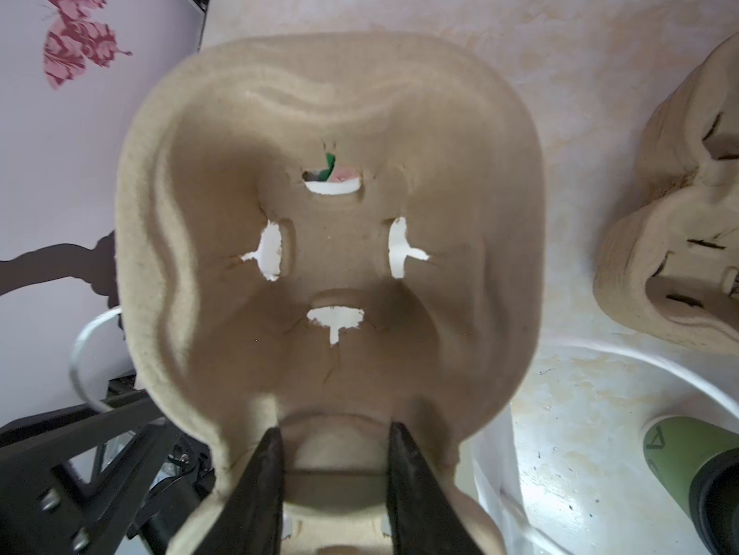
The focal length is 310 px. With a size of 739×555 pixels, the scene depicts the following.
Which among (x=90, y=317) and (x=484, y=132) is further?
(x=90, y=317)

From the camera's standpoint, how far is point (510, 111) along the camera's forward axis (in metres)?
0.08

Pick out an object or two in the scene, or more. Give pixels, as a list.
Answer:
- brown pulp cup carrier [326, 230]
- coffee [716, 461]

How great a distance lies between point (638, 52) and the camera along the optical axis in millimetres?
359

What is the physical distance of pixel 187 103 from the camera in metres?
0.07

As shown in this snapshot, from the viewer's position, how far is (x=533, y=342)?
0.09m

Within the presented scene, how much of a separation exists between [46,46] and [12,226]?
0.794ft

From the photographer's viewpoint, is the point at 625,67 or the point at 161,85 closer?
the point at 161,85

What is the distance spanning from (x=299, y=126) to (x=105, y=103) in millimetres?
607

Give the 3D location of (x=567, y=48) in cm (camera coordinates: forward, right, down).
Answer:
(37.5, 22.6, -24.7)

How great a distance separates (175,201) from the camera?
0.243ft

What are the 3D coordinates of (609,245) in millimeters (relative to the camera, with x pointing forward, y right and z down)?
(308, 215, -28)

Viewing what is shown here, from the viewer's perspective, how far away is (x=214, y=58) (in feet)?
0.22

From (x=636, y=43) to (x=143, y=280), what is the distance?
0.51 meters

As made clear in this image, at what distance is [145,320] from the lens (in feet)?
0.24

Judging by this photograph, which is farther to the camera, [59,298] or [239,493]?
[59,298]

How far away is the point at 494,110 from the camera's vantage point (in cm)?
7.6

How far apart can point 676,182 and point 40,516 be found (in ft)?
1.44
